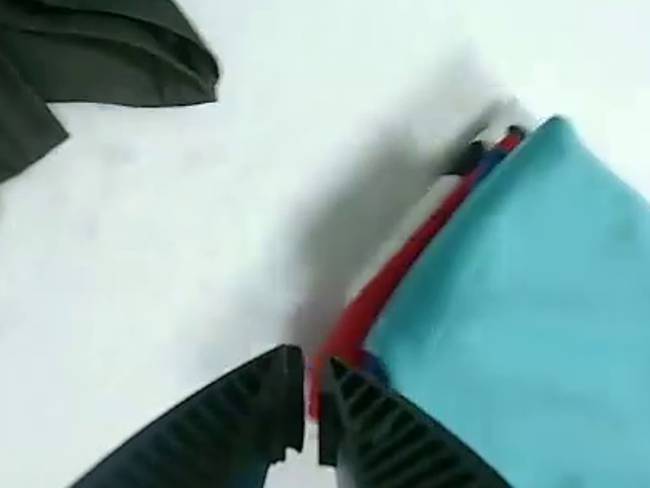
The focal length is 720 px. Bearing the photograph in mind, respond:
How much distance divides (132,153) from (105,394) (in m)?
0.09

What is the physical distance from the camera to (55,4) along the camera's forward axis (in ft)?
0.84

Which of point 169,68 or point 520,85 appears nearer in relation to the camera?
point 169,68

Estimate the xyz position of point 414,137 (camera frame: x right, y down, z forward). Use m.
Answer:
(0.039, -0.046, 0.314)

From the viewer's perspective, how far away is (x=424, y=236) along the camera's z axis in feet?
0.93

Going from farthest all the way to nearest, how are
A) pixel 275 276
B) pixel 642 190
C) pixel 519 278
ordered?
1. pixel 642 190
2. pixel 275 276
3. pixel 519 278

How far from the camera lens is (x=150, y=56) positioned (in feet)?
0.88

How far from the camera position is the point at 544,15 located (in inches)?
13.20

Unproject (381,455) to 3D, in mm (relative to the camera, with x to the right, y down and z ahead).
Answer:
(8, 31, 104)

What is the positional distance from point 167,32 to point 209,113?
3.5cm

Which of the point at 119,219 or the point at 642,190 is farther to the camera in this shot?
the point at 642,190

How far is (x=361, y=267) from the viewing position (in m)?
0.30

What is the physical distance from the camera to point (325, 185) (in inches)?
11.88

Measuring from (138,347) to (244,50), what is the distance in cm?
12.4

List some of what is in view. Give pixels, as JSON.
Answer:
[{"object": "red shirt", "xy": [392, 283]}]

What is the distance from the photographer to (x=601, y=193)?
26.6cm

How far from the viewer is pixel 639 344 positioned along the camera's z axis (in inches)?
10.33

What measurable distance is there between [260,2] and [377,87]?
0.06m
